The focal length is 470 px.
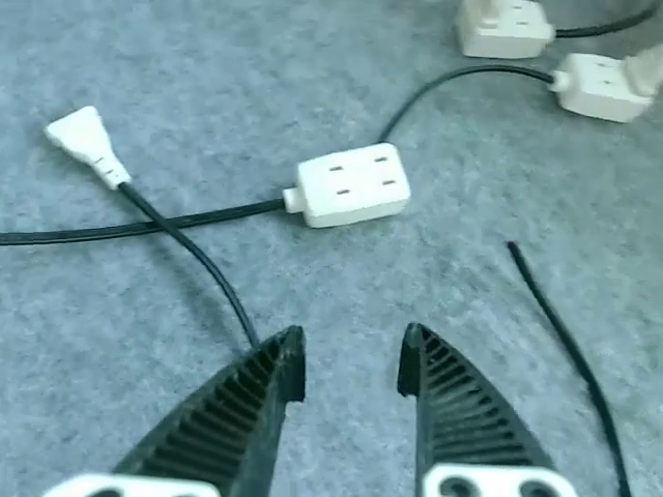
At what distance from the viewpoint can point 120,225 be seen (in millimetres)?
205

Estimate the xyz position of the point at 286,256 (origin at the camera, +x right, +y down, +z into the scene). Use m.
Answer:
(-0.026, 0.003, 0.212)

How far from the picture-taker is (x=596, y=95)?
257 millimetres

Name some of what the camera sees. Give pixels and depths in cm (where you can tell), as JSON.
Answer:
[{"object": "socket", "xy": [351, 185], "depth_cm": 20.9}, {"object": "loose black cable", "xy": [574, 353]}]

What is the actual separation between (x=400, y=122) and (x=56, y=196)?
0.546ft

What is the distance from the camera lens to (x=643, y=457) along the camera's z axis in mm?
208

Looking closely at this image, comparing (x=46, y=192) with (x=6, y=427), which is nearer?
(x=6, y=427)

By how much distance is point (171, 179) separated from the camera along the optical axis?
0.21 meters

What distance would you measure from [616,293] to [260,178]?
18.4 centimetres

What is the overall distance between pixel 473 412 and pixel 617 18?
0.31 m

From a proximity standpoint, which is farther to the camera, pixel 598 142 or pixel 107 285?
pixel 598 142

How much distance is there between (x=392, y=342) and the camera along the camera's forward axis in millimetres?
207

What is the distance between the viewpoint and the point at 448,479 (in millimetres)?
75

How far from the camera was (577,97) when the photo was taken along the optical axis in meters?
0.26

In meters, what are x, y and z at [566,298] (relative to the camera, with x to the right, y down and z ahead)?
(0.108, 0.024, 0.227)

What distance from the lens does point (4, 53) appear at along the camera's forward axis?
22.4cm

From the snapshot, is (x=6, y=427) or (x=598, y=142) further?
(x=598, y=142)

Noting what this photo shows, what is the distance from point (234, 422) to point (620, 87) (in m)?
0.27
